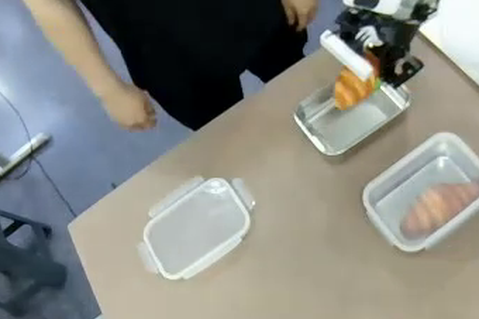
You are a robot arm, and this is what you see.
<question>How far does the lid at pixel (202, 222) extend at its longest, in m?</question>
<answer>0.226</answer>
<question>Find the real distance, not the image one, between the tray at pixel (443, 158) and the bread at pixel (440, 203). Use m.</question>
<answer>0.100</answer>
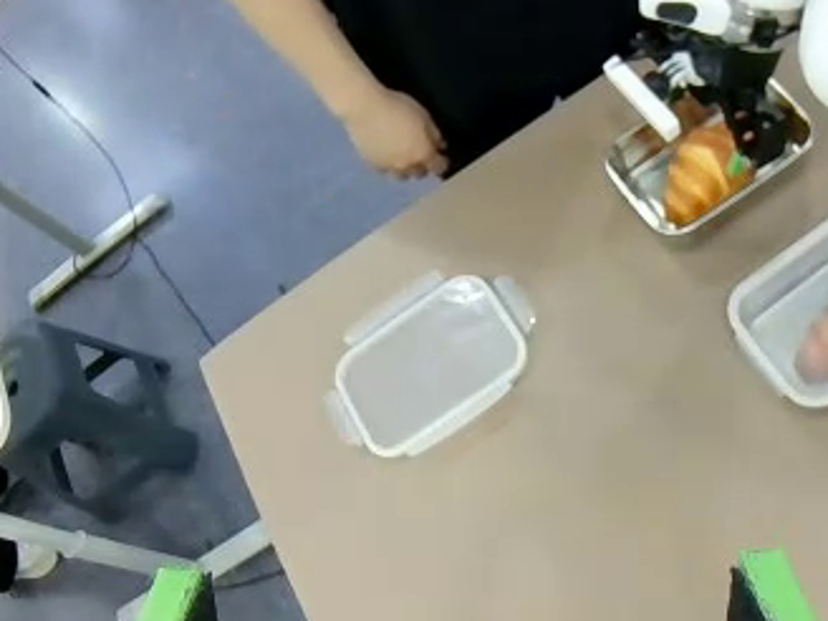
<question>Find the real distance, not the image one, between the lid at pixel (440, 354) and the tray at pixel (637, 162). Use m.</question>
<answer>0.275</answer>
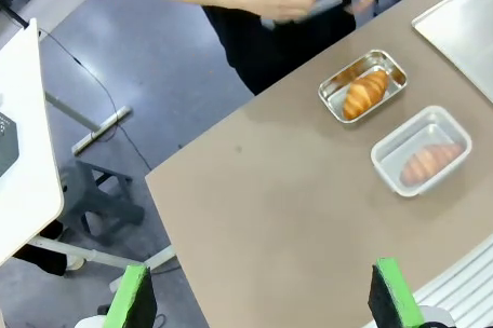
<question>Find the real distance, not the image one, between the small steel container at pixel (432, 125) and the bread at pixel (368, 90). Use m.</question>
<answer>0.164</answer>
